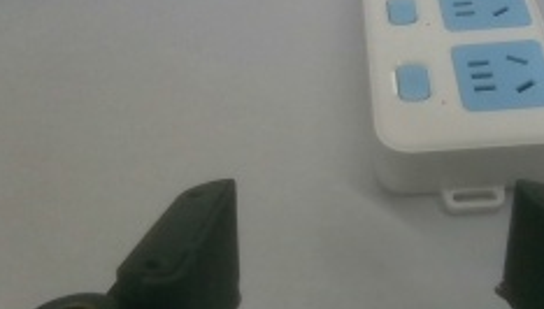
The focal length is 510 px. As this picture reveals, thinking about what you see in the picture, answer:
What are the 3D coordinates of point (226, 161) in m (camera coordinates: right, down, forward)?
(-0.018, 0.003, 0.216)

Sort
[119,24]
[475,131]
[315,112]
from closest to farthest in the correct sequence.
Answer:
[475,131] → [315,112] → [119,24]

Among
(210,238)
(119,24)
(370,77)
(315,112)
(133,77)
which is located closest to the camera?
(210,238)

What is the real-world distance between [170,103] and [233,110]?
0.03 m

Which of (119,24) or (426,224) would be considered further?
(119,24)

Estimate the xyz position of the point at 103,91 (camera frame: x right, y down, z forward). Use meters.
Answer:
(-0.080, -0.030, 0.256)

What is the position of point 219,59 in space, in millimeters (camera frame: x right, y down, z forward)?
(-25, -47, 256)

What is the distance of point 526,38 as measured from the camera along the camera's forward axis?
0.19m

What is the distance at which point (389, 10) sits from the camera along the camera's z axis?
0.21 meters

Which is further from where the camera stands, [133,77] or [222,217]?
[133,77]

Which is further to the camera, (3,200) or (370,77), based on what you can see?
(3,200)

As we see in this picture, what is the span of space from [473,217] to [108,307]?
0.482ft

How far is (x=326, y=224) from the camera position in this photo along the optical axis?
0.19 meters

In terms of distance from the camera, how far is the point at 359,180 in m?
0.20

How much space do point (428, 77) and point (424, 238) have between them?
6.0 cm

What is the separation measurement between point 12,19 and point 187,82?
0.12m

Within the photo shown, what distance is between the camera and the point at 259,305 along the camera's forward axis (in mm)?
175

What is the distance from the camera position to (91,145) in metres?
0.23

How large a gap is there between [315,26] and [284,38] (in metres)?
0.02

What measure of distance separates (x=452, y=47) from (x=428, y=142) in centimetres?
4.8

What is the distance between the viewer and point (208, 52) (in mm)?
260

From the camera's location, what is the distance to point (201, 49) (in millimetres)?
263

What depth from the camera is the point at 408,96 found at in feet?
0.59
